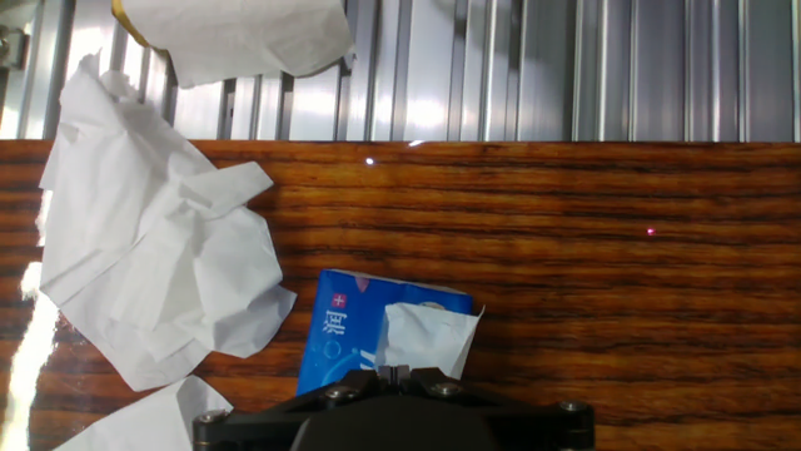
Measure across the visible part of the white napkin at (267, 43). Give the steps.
Actual size: about 13.0 cm
Edges: (149, 43), (352, 43)
Size in the image = 352 - 149 = 203 px
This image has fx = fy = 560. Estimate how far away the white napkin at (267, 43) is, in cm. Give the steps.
Distance from the camera = focal length * actual size / size in the image = 560 * 13.0 / 203 = 35.9 cm
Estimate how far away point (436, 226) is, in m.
0.38
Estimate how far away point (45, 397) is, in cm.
36.7
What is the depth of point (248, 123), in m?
0.39
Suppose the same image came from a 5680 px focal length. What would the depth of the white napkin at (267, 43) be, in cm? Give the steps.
Distance from the camera = focal length * actual size / size in the image = 5680 * 13.0 / 203 = 363.7 cm
